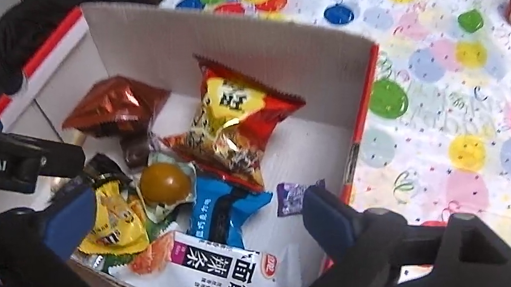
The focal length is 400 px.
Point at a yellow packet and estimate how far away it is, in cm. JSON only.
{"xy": [112, 221], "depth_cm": 28.5}
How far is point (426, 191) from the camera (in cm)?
29.2
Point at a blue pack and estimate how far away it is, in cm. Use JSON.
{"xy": [226, 210], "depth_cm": 27.7}
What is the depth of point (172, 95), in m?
0.416
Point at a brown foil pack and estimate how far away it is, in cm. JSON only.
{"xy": [114, 107], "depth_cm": 33.5}
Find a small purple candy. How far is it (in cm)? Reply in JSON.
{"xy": [292, 197], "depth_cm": 31.1}
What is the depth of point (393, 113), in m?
0.352
